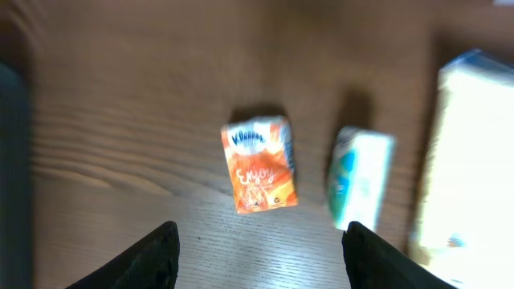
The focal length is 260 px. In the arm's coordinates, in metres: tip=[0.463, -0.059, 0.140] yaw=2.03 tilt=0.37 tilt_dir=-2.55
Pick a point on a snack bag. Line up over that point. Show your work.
Snack bag: at (255, 139)
Spot straight below the gripper: (264, 174)
Gap right in the picture: about -0.007 m
Gap up in the picture: about 0.028 m
Picture right, in the arm's axes = (cos(yaw), sin(yaw)) = (cos(2.03), sin(2.03)) = (-0.443, 0.896)
Picture up, in the arm's axes = (-sin(yaw), cos(yaw)) = (-0.896, -0.443)
Move = gap right * picture right + gap up * picture up = -0.007 * (-0.443, 0.896) + 0.028 * (-0.896, -0.443) = (-0.022, -0.019) m
Goal = tip + move = (0.463, -0.059) + (-0.022, -0.019) = (0.441, -0.078) m
Length of the move = sqrt((-0.022)^2 + (-0.019)^2) = 0.029 m
Lined up to begin with (within 0.02 m)? 0.029 >= 0.02, so no
